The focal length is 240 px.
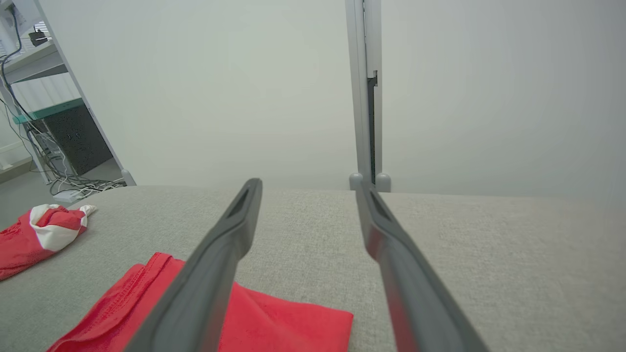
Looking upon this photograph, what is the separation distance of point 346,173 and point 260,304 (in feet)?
1.659

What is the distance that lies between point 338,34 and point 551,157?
1.744 feet

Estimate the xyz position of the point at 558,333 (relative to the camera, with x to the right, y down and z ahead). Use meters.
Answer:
(0.178, 0.116, 0.159)

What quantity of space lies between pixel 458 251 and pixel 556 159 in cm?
46.7

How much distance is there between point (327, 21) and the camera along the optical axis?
50.6cm

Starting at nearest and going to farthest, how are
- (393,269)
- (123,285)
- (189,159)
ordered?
(393,269), (123,285), (189,159)

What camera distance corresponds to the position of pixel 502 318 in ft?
0.576

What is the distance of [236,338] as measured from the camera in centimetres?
17.3

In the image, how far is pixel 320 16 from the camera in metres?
0.505

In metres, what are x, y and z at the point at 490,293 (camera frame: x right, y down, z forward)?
(0.150, 0.101, 0.195)

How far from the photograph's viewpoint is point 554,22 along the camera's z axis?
0.392 m

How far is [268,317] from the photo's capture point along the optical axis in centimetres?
18.1

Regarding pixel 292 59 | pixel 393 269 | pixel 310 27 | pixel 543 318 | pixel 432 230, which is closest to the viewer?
pixel 393 269

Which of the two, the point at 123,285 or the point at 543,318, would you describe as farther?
the point at 123,285

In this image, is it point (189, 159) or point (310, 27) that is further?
point (189, 159)

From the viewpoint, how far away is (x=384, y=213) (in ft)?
0.282

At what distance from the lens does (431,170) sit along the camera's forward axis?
0.596 m

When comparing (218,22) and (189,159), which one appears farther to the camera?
(189,159)

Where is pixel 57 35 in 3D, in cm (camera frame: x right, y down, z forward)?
(-86.5, -46.9, 75.5)

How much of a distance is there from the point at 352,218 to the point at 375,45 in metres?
0.390

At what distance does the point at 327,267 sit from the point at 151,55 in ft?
2.583

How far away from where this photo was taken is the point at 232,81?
2.108 ft

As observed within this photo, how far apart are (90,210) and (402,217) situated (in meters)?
0.543
